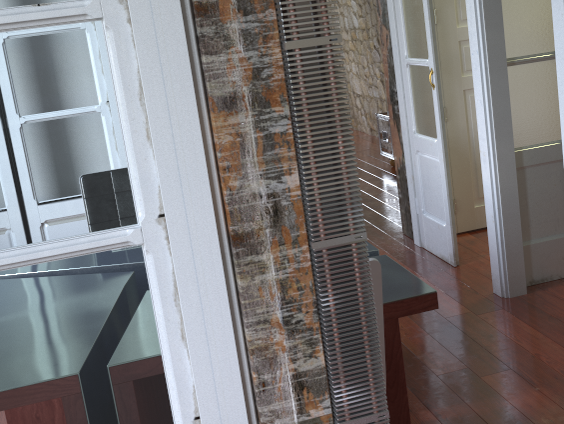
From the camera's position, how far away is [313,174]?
5.74ft

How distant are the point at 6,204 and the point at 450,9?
415 centimetres

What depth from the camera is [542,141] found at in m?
4.39

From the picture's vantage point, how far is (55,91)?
1.67 metres

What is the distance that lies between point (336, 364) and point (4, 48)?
89cm

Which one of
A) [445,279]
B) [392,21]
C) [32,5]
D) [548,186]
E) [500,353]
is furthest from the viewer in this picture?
[392,21]

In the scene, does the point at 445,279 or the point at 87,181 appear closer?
the point at 87,181

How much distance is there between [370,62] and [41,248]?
330 inches

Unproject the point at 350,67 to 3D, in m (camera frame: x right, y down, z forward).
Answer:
(0.83, -1.73, 10.55)

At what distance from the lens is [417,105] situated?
514cm

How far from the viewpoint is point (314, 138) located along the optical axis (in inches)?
68.0

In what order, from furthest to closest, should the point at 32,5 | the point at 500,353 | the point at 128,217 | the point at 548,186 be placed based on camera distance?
the point at 548,186 → the point at 500,353 → the point at 128,217 → the point at 32,5

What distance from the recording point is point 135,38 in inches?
65.2

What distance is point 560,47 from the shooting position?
3393 millimetres

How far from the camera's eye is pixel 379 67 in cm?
952

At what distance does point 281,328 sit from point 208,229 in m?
0.25

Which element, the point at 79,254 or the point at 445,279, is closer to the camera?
the point at 79,254

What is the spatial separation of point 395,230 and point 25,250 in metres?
4.45

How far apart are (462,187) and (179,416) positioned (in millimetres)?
4030

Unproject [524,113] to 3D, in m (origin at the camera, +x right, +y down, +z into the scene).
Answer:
(1.22, -0.49, 4.34)

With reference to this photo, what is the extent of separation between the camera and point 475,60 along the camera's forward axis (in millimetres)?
4187

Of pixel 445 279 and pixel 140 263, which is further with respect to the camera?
pixel 445 279

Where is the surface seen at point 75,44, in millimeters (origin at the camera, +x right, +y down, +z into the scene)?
(-378, -308, 1661)
